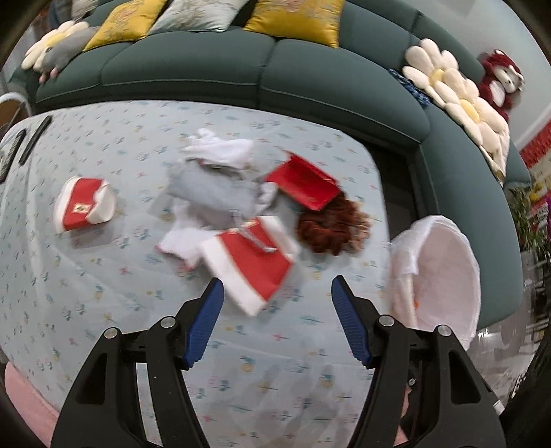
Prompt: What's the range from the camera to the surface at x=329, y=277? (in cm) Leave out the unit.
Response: 24.9

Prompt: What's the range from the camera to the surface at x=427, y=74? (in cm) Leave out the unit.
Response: 75.6

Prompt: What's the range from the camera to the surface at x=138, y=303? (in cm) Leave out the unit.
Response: 19.0

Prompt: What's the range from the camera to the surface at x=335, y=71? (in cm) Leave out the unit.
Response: 60.4

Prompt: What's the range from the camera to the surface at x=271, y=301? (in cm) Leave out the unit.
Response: 22.5

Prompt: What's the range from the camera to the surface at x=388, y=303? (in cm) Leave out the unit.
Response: 24.7

